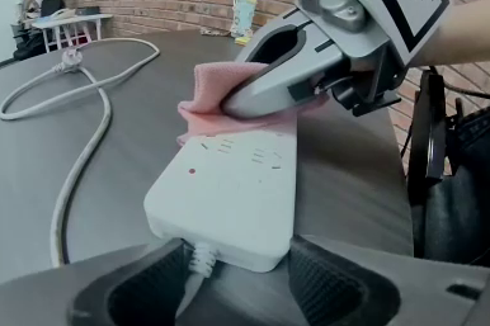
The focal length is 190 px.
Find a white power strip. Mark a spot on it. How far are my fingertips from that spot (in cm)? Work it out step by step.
Where the fingertips would meet: at (248, 233), depth ≈ 11.0 cm
White power strip: at (226, 185), depth ≈ 11.5 cm
Ahead = object depth - fingertip depth = 11.5 - 11.0 = 0.5 cm
Right of the fingertips ≈ -1.4 cm
Down from the fingertips ≈ -2.9 cm
Straight-line distance = √(ahead² + right² + down²) = √(0.5² + (-1.4)² + (-2.9)²) = 3.3 cm
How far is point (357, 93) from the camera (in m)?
0.15
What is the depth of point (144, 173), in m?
0.15
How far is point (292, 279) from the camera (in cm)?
8.3
